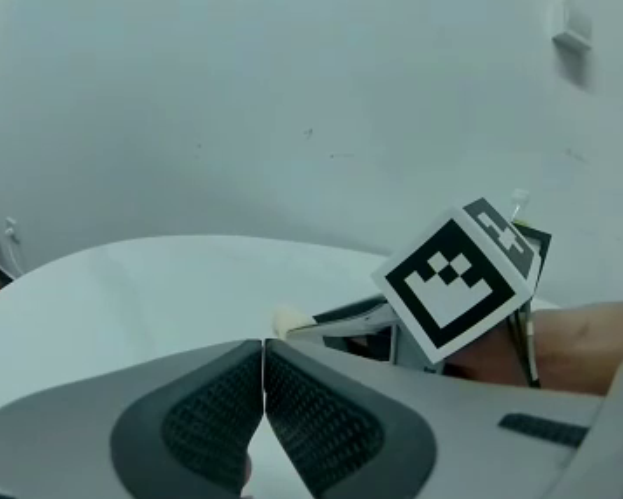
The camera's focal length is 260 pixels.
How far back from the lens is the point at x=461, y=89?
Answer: 45.2 centimeters
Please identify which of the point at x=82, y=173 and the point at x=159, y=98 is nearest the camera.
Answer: the point at x=159, y=98
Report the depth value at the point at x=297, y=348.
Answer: 10.4 centimeters
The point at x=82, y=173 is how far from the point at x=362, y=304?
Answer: 85.7 centimeters
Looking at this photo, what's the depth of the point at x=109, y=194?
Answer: 61.6 centimeters
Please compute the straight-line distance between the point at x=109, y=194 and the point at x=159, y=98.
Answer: 33.1 centimeters
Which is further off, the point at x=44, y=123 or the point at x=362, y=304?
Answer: the point at x=44, y=123
